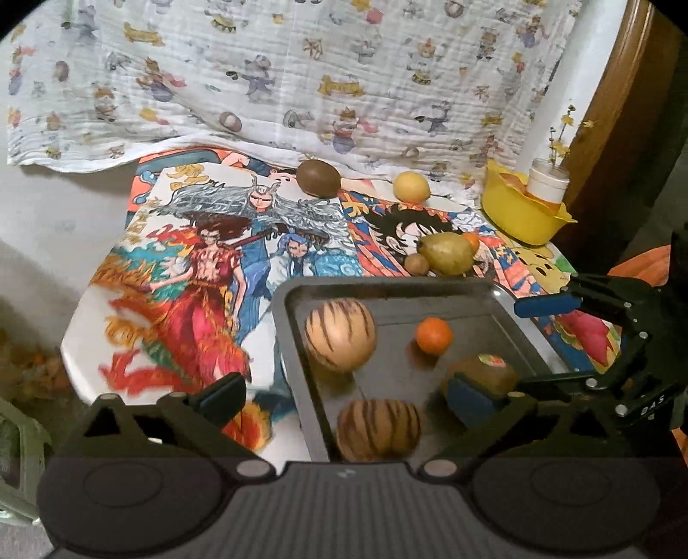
Query: Estimate the true distance between the dark metal tray @ (400, 286) and point (473, 419). A rough figure will do.
Result: 227 mm
Query: Do you think the pear @ (445, 253) or the yellow bowl @ (522, 206) is closer to the camera?
Result: the pear
Query: which is deeper the small brown fruit @ (417, 263) or point (299, 331)
Result: the small brown fruit @ (417, 263)
